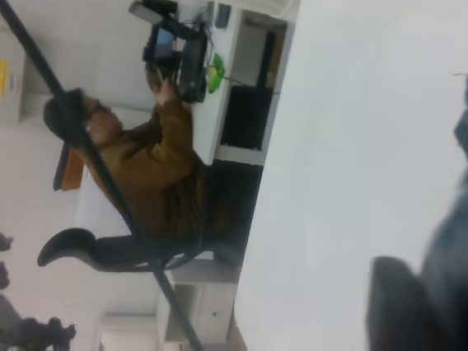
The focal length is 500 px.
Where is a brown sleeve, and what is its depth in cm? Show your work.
Position in the image: (158, 166)
Edges: (141, 189), (190, 116)
Apparent size = √((190 − 141)² + (189 − 116)²) = 88 px
True size ≈ 32.0 cm
Depth = focal length × true size ÷ apparent size = 500 × 32.0 ÷ 88 = 181.8 cm
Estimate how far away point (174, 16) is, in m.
2.513
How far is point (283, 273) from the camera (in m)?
0.608
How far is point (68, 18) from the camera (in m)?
2.876
